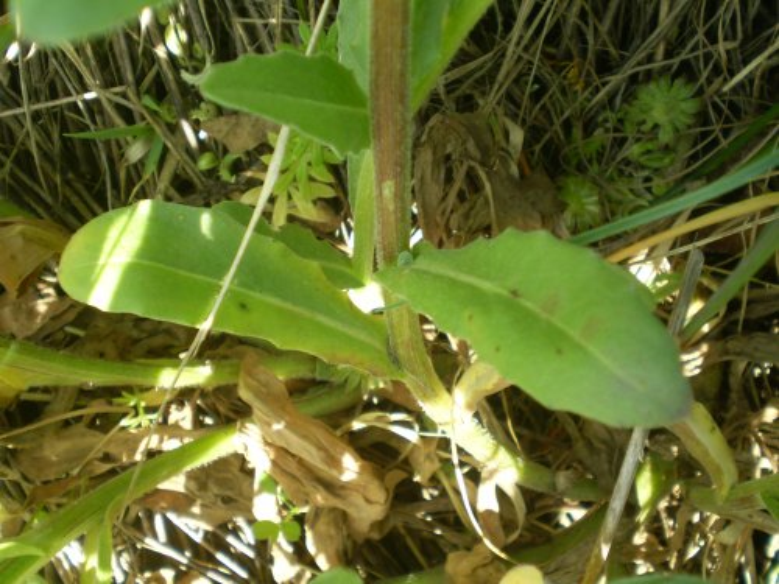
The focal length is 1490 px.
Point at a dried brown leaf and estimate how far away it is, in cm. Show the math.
Pixel: (310, 455)
Edge pixels: (240, 376), (377, 527)
Apparent span = sqrt((377 - 240)**2 + (527 - 376)**2) = 204 px
True span ~ 6.0 cm
Distance from the camera = focal length * true span / apparent span = 1490 * 6.0 / 204 = 43.8 cm
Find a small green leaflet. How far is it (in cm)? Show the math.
Pixel: (552, 324)
Edge pixels: (418, 256), (689, 396)
Apparent span = sqrt((689 - 418)**2 + (396 - 256)**2) = 305 px
True span ~ 6.3 cm
Distance from the camera = focal length * true span / apparent span = 1490 * 6.3 / 305 = 30.8 cm
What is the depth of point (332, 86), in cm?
31.8
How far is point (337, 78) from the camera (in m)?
0.319
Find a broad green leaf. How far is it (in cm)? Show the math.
Pixel: (193, 276)
Edge pixels: (72, 239), (384, 335)
Apparent span = sqrt((384 - 72)**2 + (335 - 239)**2) = 326 px
True span ~ 8.2 cm
Distance from the camera = focal length * true span / apparent span = 1490 * 8.2 / 326 = 37.5 cm
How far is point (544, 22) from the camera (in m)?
0.423
